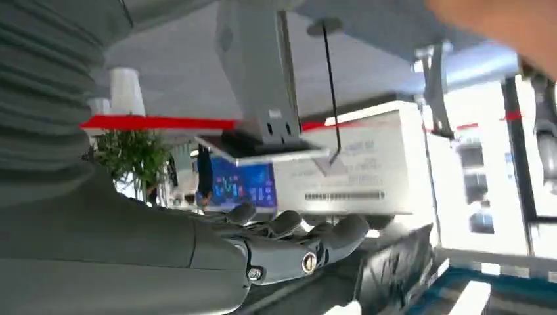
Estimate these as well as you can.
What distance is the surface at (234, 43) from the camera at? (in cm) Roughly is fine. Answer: 115 cm
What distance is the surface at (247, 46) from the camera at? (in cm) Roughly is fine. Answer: 114 cm
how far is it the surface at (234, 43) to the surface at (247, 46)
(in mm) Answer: 55 mm
